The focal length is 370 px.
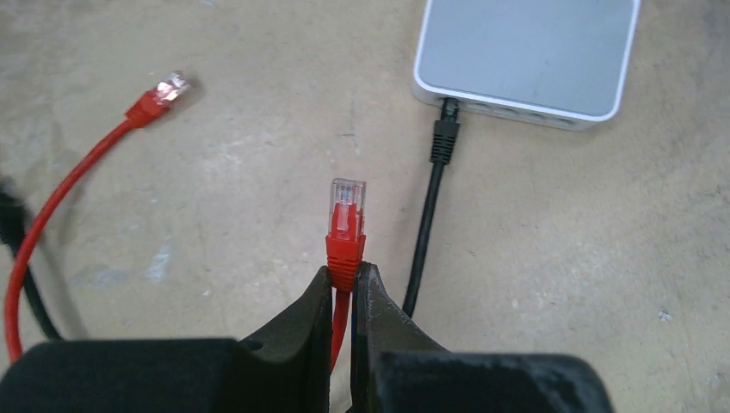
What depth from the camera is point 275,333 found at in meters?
0.079

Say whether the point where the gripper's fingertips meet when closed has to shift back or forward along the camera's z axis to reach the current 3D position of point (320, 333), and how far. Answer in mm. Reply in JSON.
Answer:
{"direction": "back", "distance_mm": 68}

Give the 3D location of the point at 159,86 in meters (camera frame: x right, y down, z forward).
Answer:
(-0.124, -0.073, 0.216)

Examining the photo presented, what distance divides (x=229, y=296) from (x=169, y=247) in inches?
1.87

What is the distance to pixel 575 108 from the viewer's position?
0.598 feet

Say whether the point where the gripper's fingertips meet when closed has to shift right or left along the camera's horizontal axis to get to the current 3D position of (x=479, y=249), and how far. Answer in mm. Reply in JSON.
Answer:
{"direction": "right", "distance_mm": 70}

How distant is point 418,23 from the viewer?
0.691ft

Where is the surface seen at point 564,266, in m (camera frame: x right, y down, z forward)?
(0.109, 0.032, 0.207)

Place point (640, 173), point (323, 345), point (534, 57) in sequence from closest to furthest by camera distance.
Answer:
point (323, 345) → point (534, 57) → point (640, 173)

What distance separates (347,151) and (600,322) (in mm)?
173

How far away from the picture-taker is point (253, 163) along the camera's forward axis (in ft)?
0.715

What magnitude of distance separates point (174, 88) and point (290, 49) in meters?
0.073

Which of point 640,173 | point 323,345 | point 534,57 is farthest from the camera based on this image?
point 640,173

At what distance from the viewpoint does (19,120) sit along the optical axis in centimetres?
22.7

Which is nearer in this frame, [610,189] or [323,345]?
[323,345]

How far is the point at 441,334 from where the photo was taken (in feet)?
0.698

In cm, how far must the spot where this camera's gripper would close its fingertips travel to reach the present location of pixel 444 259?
8.1

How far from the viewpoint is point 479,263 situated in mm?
210

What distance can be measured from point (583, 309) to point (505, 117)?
0.117 m

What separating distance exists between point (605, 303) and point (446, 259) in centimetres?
9.2

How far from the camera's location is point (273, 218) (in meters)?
0.218

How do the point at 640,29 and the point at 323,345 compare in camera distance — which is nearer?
the point at 323,345

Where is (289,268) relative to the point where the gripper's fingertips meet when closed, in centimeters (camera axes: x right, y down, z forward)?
(-4.0, 1.0, 6.9)

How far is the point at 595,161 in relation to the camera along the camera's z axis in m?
0.205

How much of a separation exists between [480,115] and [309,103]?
0.099 meters

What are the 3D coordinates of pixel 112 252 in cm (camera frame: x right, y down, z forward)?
(-15.9, 2.6, 22.5)
